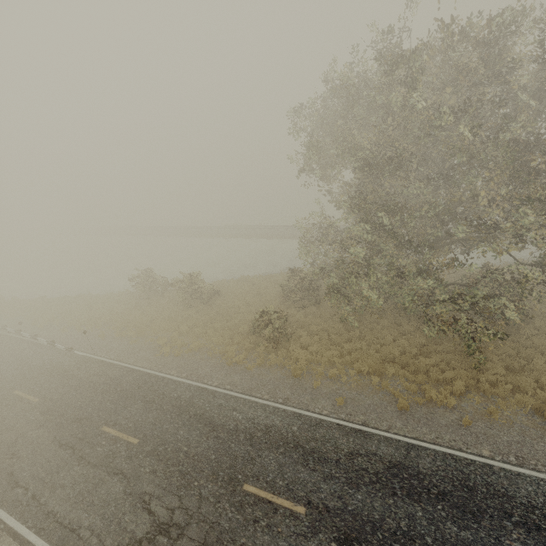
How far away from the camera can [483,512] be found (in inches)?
325

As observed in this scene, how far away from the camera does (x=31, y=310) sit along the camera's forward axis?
2612 centimetres

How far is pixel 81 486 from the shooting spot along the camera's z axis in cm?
1025

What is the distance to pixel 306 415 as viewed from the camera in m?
12.1

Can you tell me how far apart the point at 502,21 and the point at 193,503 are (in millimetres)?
18877

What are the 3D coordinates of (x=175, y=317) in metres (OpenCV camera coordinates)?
(-7.65, 3.51, 21.38)

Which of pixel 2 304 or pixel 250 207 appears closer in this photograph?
pixel 2 304

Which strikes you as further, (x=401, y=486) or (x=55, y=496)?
(x=55, y=496)

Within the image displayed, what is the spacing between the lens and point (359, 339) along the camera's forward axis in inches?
671

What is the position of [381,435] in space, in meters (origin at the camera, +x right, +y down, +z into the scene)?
(4.34, 6.48, 10.88)

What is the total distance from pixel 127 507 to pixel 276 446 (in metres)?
5.50

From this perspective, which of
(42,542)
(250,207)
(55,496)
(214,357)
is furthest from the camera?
(250,207)

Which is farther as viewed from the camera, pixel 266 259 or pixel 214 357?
pixel 266 259

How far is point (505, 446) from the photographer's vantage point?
33.3ft

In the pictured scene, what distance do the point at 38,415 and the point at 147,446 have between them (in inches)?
267

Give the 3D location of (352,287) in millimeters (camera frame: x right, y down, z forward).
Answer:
(4394, 775, 15039)

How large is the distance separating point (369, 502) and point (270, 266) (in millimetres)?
23697

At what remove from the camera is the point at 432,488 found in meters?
8.97

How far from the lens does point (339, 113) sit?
1636cm

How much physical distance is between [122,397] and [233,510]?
838 centimetres

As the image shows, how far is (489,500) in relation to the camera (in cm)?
852

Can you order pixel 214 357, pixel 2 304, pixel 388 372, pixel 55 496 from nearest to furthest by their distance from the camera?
1. pixel 55 496
2. pixel 388 372
3. pixel 214 357
4. pixel 2 304
